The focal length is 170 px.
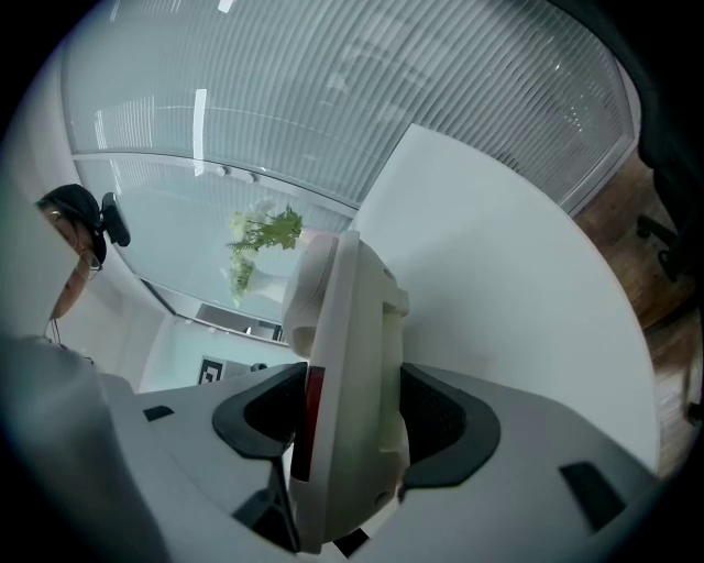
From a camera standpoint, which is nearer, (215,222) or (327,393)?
(327,393)

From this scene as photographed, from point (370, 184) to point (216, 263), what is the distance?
0.77 metres

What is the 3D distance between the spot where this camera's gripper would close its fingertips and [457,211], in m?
0.15

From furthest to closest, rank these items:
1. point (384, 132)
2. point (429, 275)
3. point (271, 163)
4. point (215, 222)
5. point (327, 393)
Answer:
point (215, 222), point (271, 163), point (384, 132), point (429, 275), point (327, 393)

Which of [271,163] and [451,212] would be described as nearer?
[451,212]

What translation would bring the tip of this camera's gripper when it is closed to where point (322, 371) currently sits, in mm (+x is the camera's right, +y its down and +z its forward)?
(-8, -10, -33)

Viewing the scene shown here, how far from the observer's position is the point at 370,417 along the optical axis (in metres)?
0.07

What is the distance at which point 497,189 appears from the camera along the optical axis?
0.09 meters

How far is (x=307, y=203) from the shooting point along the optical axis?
0.46m

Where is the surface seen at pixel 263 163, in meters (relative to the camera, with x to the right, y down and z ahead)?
(-0.248, -0.329, 0.370)

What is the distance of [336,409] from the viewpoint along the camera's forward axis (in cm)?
6.2

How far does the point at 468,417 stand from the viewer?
0.144 feet

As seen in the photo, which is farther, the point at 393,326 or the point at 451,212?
the point at 451,212

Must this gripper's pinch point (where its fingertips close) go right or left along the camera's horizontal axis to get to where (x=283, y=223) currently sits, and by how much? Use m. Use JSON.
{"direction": "left", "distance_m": 0.152}

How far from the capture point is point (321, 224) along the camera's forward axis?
0.51m

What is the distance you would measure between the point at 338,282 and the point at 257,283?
41.2cm

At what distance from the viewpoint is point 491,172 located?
98 mm

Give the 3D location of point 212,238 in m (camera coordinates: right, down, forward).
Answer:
(-0.575, -0.181, 0.552)

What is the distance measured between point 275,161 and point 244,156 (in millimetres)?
96

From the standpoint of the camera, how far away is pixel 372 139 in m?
0.33

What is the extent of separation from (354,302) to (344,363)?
3.3cm

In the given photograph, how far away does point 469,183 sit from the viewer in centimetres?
11.9

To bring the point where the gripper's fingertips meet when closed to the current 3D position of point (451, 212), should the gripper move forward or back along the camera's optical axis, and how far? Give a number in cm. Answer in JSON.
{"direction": "forward", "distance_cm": 2.8}

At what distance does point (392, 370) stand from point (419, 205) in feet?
0.61

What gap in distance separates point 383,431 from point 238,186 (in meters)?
0.62

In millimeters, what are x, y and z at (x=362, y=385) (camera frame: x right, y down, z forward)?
(5, 52, 76)

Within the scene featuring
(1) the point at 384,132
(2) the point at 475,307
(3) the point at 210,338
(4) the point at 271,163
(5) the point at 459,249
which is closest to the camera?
(2) the point at 475,307
